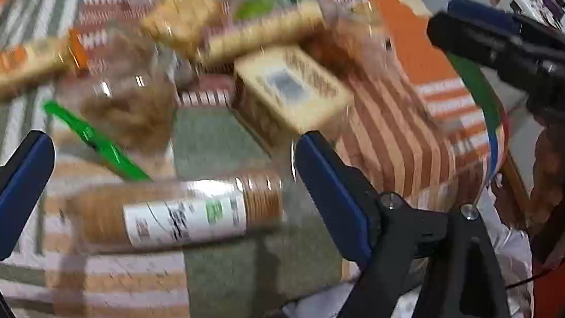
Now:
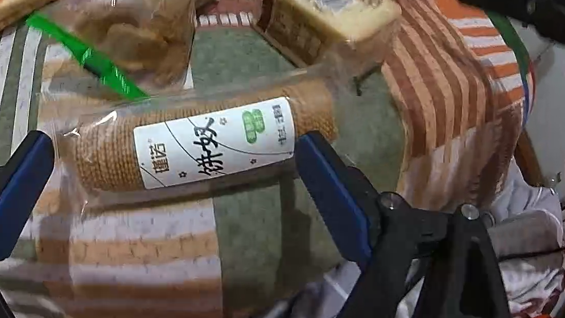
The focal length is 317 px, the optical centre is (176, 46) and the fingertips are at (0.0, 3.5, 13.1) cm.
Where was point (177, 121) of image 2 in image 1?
[156, 203]
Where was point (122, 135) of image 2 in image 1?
[114, 206]
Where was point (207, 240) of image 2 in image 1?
[178, 276]
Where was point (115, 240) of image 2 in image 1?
[108, 273]
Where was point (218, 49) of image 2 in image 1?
[196, 126]
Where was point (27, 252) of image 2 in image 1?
[39, 280]
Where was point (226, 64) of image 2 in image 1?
[202, 139]
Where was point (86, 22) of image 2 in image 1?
[87, 108]
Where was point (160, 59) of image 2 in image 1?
[147, 137]
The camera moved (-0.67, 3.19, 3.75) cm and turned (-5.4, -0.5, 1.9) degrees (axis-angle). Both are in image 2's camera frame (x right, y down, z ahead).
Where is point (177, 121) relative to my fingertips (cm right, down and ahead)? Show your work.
In image 1: (156, 203)
Lens distortion: too large to triangulate
Depth ≈ 11.2 cm
Right of the camera = (x − centre x) × depth / focal length = (177 − 176) × 11.2 / 317 = 0.0 cm
Down from the camera = (y − centre y) × depth / focal length = (121 − 46) × 11.2 / 317 = 2.6 cm
Offset = (right, down, depth) − fingertips = (0.0, 2.6, 11.2) − (0.0, 3.5, 13.1) = (0.0, -0.9, -1.9) cm
Is that point where the fingertips would close? maybe
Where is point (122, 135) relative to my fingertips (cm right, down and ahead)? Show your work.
In image 1: (114, 206)
Lens distortion: too large to triangulate
Depth ≈ 11.1 cm
Right of the camera = (x − centre x) × depth / focal length = (122 − 176) × 11.1 / 317 = -1.9 cm
Down from the camera = (y − centre y) × depth / focal length = (135 − 46) × 11.1 / 317 = 3.1 cm
Offset = (right, down, depth) − fingertips = (-1.9, 3.1, 11.1) − (0.0, 3.5, 13.1) = (-1.9, -0.4, -2.0) cm
Is that point where the fingertips would close? yes
